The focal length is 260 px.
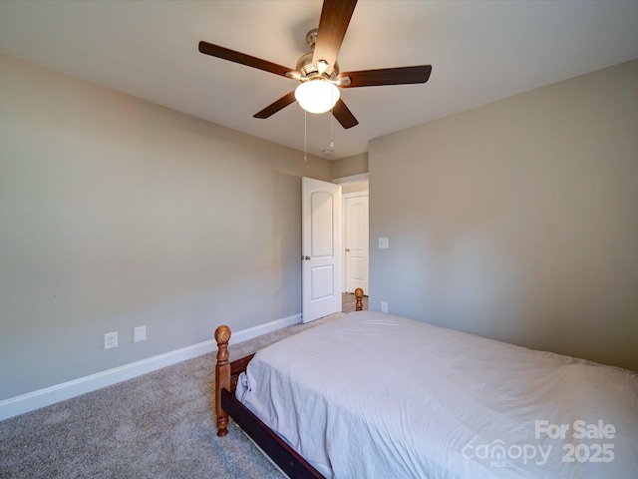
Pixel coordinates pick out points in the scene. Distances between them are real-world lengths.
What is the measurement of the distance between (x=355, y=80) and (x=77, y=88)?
2.20 m

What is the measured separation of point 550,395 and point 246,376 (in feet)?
4.92

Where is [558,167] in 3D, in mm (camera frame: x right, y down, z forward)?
(1918, -578, 2064)

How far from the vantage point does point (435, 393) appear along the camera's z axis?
1113 millimetres

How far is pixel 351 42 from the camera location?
163cm

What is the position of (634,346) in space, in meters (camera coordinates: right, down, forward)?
(2.22, 0.75, 1.81)

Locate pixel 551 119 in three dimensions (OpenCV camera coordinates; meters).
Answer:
(1.89, -0.97, 2.09)

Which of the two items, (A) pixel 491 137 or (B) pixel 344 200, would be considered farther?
(B) pixel 344 200

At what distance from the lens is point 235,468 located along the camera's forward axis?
1.40 meters

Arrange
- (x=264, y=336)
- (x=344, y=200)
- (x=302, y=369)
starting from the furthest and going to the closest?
(x=344, y=200) → (x=264, y=336) → (x=302, y=369)

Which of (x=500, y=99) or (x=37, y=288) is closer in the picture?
(x=37, y=288)

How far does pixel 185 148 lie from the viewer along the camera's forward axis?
2.62 metres

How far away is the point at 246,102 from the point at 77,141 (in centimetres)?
137

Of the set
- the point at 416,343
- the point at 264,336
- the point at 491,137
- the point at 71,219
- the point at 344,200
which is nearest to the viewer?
the point at 416,343

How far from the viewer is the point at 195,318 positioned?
2.70m

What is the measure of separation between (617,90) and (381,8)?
1873mm

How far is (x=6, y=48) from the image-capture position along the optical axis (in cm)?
170

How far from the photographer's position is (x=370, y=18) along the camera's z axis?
4.78 feet

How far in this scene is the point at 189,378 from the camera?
228 centimetres

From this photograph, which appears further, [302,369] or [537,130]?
[537,130]

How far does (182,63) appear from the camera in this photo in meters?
1.84

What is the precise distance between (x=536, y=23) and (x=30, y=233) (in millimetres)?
3566

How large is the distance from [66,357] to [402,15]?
130 inches
